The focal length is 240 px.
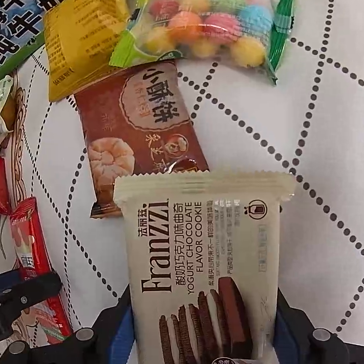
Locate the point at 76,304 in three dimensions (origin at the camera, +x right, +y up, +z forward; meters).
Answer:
(-0.078, -0.083, 0.146)

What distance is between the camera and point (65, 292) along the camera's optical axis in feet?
0.50

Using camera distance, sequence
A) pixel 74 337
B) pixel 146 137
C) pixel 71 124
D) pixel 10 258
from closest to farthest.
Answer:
pixel 74 337, pixel 146 137, pixel 71 124, pixel 10 258

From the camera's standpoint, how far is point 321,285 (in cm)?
9.2

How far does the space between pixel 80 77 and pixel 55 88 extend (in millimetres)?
22

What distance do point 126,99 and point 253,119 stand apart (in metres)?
0.07

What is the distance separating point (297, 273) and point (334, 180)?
0.05 metres

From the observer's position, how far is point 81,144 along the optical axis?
0.14 m

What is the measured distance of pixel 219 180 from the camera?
9.2 centimetres

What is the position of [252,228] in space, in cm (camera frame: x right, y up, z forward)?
(2.6, -1.7, 8.7)

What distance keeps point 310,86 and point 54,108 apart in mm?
168

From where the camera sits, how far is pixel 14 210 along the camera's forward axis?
0.19 m

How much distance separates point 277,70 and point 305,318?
0.11m

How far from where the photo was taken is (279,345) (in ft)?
0.24

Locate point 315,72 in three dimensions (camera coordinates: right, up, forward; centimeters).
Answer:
(6.3, 5.7, 9.9)

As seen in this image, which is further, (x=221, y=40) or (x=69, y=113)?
(x=69, y=113)

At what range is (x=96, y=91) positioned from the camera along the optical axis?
0.451ft

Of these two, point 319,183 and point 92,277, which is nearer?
point 319,183

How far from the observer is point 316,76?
9.9 centimetres

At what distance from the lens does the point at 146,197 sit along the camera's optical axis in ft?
0.31

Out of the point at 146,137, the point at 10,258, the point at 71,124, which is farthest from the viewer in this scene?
the point at 10,258

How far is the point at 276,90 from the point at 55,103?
5.94 inches

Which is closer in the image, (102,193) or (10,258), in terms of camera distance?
(102,193)
